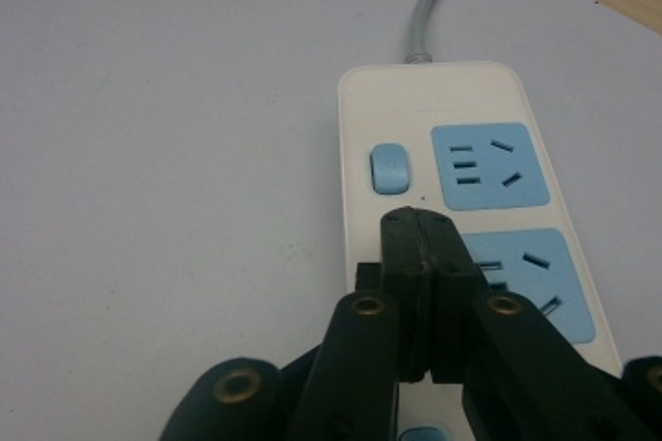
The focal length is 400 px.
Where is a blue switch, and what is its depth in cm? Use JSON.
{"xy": [388, 168], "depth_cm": 12.7}
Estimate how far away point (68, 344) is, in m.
0.129
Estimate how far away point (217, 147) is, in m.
0.169
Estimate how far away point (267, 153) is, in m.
0.168
